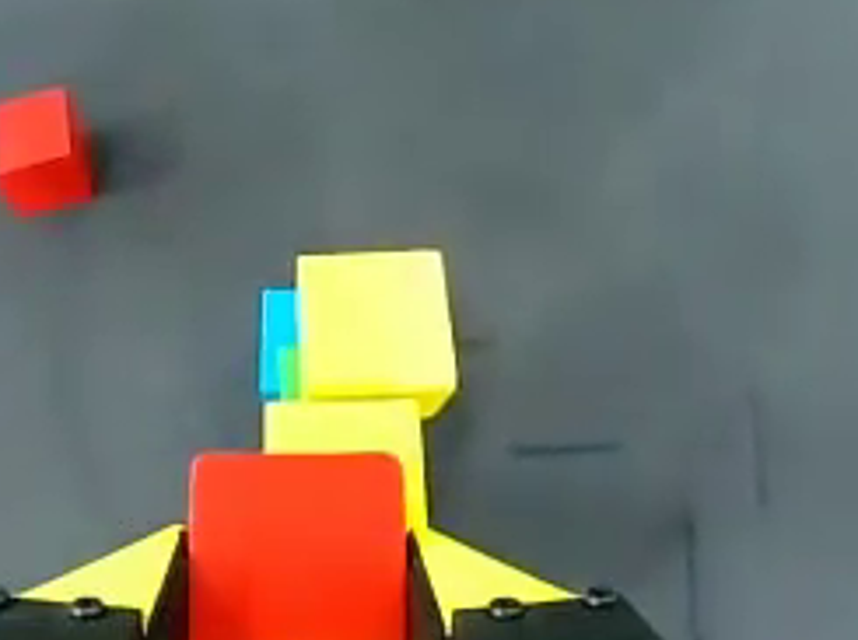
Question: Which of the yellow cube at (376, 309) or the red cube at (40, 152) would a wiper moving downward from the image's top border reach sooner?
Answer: the red cube

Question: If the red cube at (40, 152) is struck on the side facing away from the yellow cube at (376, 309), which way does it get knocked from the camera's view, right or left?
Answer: right

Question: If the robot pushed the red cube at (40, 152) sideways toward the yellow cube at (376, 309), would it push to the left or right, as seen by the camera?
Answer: right

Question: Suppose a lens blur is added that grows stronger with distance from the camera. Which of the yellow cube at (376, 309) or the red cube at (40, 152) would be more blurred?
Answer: the red cube

